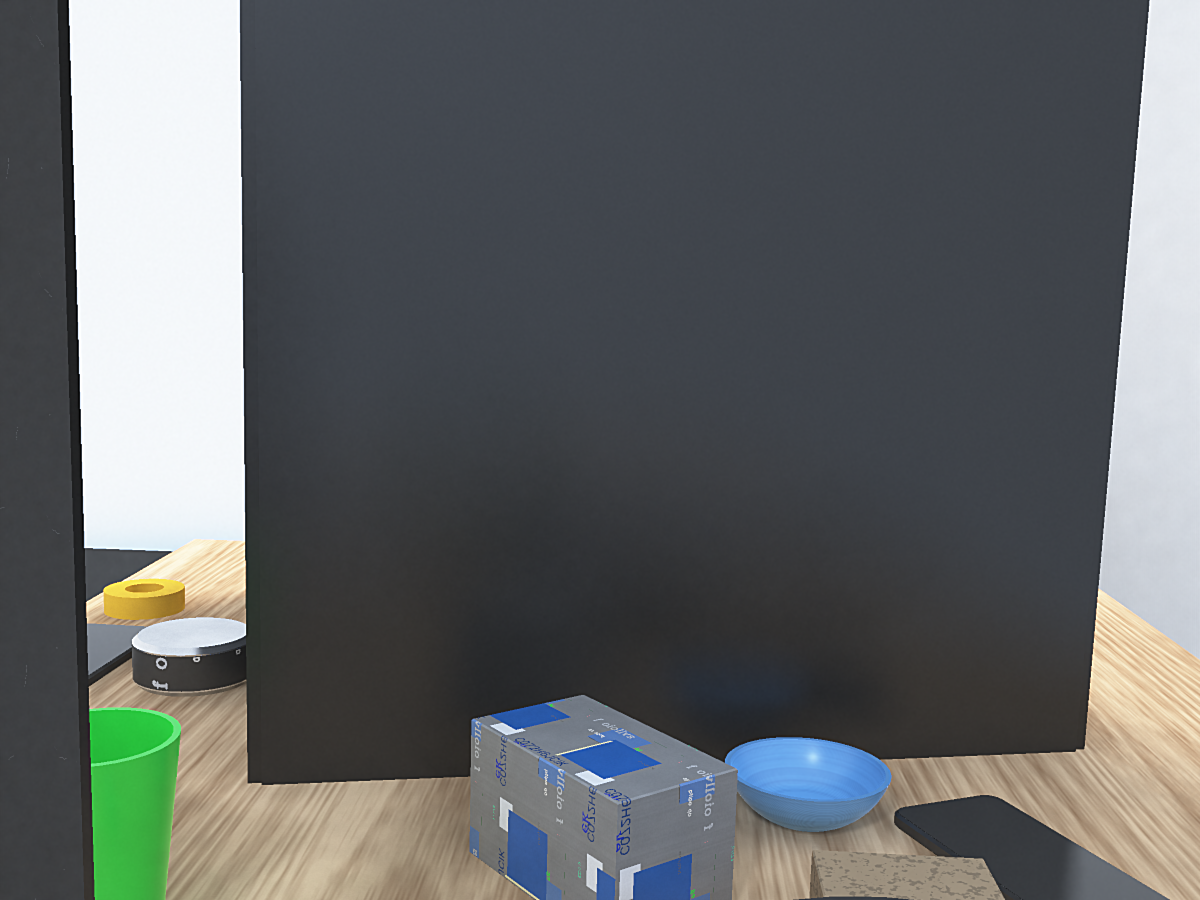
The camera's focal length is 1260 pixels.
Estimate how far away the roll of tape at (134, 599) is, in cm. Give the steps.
Actual size ≈ 6.4 cm
Edge pixels: (104, 599), (184, 599)
Size in pixels = 184 − 104 = 80 px
Depth = focal length × actual size ÷ size in pixels = 1260 × 6.4 ÷ 80 = 100.8 cm
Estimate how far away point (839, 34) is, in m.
0.726
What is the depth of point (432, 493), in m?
0.723
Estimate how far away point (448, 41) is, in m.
0.689
